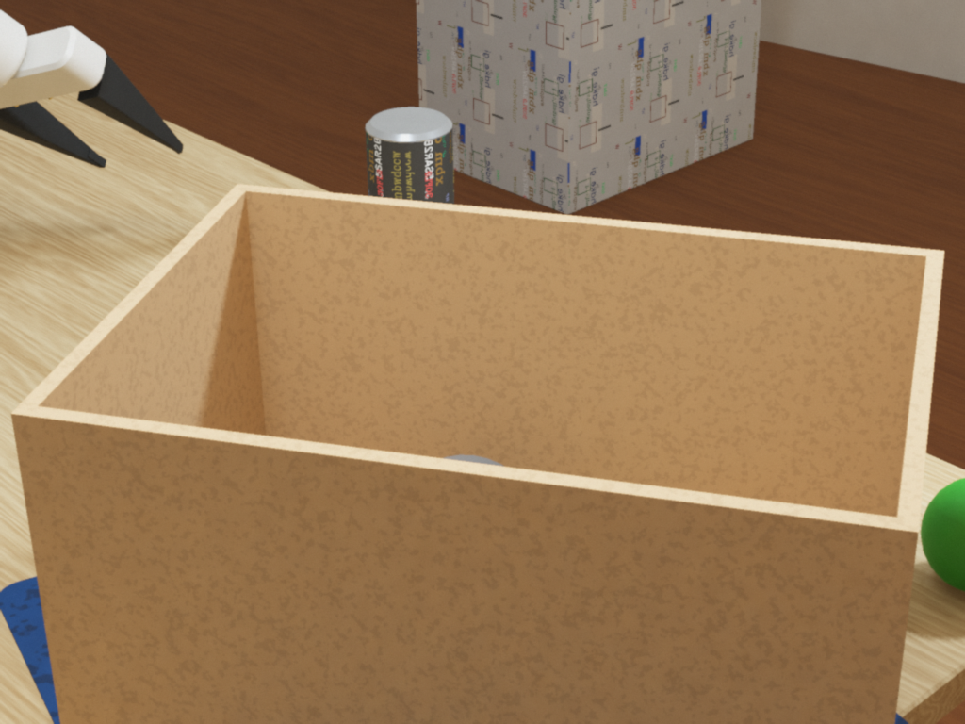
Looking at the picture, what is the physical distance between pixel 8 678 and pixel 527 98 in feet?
7.520

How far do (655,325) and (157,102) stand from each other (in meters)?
2.908

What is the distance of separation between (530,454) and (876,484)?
192 millimetres

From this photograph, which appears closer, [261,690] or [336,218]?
[261,690]

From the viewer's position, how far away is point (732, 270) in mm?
923

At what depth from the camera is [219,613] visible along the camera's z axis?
786mm

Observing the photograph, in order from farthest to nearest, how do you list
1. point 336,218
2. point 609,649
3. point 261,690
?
point 336,218 > point 261,690 > point 609,649

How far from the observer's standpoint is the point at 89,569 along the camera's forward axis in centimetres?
79.4

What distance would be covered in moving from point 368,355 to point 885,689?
1.288 ft

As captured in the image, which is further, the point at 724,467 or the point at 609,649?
the point at 724,467

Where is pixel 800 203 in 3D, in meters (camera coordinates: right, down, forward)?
(0.571, -0.285, 3.203)

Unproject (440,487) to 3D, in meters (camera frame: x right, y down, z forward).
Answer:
(-0.017, 0.051, 0.724)

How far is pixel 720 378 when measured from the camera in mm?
954

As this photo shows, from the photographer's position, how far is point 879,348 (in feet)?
3.024

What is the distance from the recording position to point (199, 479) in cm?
75.4

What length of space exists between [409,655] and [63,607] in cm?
16.4

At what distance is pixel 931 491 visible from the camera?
1.110m

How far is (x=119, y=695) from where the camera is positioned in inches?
32.52

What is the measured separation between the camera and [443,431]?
1.016 m

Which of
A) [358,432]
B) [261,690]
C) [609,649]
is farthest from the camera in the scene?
[358,432]

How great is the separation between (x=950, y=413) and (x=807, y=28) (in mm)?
1607

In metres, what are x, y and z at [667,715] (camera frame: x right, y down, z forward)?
(0.078, 0.148, 0.748)
